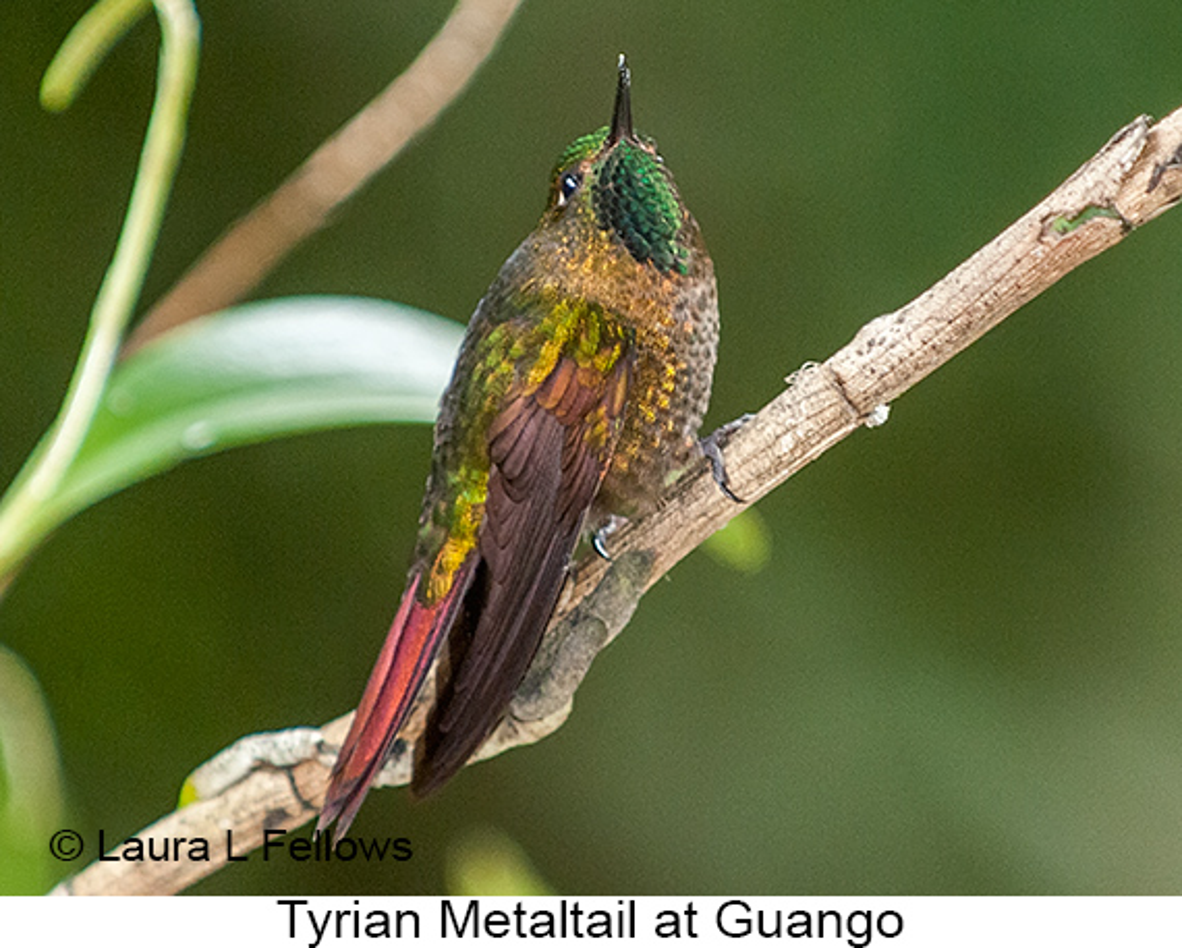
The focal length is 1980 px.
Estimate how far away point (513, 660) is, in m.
0.199
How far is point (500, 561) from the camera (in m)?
0.206
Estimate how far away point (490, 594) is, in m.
0.204
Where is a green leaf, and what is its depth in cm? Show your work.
Location: (260, 384)
Endpoints: (40, 513), (459, 326)
Span in pixels = √((459 - 40)² + (513 - 326)²) = 459 px
Actual span ≈ 4.9 cm
Distance from the camera = focal length × actual span / span in pixels = 1980 × 4.9 / 459 = 21.1 cm
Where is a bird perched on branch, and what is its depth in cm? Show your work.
Location: (542, 442)
Endpoints: (343, 828), (623, 57)
Span in pixels = √((623 - 343)² + (828 - 57)²) = 820 px
Actual span ≈ 8.9 cm
Distance from the camera = focal length × actual span / span in pixels = 1980 × 8.9 / 820 = 21.5 cm
